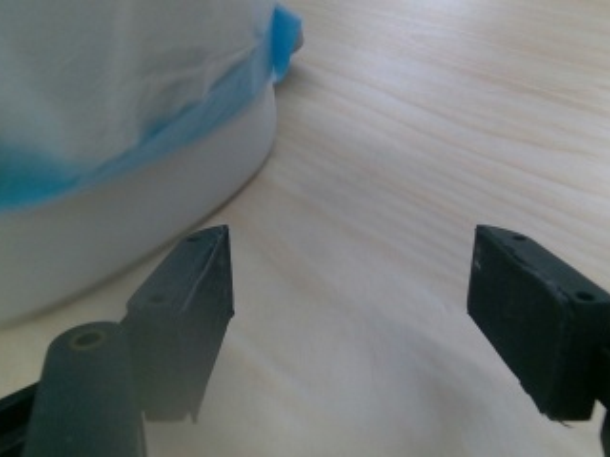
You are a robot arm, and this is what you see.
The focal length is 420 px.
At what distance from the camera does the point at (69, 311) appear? I'd estimate 16.3 centimeters.
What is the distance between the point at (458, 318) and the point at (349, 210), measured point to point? Best guess: 6.1 centimeters.
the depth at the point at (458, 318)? Its depth is about 14.4 centimeters.
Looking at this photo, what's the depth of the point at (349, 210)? 17.6 centimeters.
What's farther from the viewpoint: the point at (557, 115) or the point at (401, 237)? The point at (557, 115), I'd say.
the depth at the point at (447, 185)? 17.7 centimeters from the camera.
